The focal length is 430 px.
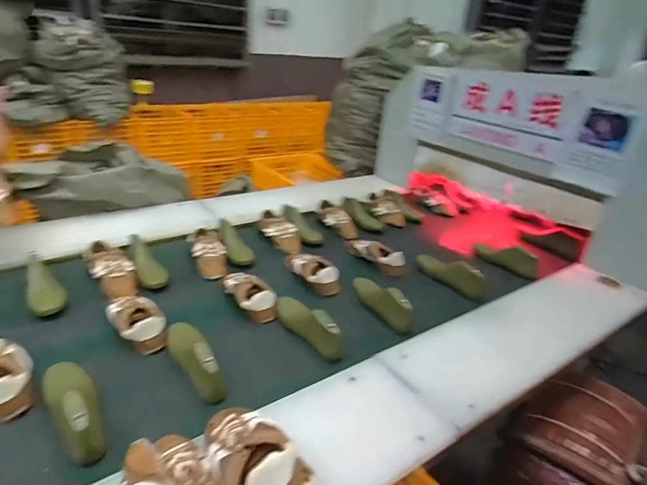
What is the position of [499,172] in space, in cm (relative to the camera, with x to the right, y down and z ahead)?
(78.3, -31.3, 191.0)

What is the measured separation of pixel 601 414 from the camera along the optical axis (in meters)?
1.111

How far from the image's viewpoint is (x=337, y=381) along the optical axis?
910 mm

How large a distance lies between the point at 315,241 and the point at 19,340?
88.7 centimetres

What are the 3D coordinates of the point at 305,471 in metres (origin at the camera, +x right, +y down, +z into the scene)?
(-0.026, 0.330, 0.620)

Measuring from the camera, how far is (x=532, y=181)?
180.5cm

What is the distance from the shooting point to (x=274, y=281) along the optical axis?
1.533 metres

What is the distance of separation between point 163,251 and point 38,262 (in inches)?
13.11

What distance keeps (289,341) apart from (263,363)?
0.095m

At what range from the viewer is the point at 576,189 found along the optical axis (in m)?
1.622

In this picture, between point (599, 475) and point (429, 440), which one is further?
point (599, 475)

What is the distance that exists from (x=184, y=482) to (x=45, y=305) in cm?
69.5

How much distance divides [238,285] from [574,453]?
90.5 cm

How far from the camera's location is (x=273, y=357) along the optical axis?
112.7 cm

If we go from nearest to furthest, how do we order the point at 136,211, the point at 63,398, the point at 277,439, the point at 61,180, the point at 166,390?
the point at 277,439, the point at 63,398, the point at 166,390, the point at 61,180, the point at 136,211

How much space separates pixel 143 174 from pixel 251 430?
4.158 ft

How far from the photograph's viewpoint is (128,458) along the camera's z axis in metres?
0.640

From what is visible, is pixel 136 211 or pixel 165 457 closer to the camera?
pixel 165 457

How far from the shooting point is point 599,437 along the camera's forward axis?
40.25 inches

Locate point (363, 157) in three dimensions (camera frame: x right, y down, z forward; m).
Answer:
(0.224, -0.470, 2.386)

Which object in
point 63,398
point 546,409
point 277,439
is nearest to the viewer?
point 277,439

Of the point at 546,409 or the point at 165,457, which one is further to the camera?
the point at 546,409

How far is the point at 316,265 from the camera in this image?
1295 millimetres
